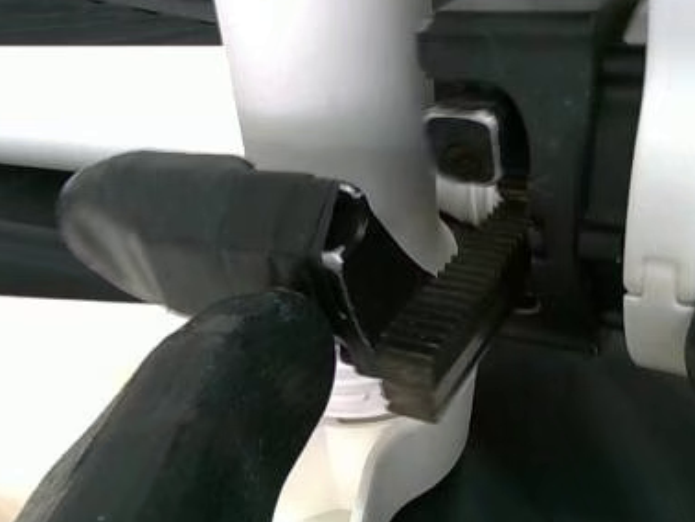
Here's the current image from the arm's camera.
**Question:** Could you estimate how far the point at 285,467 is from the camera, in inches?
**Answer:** 3.2 inches.

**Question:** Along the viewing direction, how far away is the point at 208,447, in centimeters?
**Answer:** 6.7 centimeters.

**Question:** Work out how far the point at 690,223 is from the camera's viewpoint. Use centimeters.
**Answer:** 9.1 centimeters.

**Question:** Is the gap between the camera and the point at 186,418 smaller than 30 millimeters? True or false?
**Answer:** False.

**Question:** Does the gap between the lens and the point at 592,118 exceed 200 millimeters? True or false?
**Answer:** False.

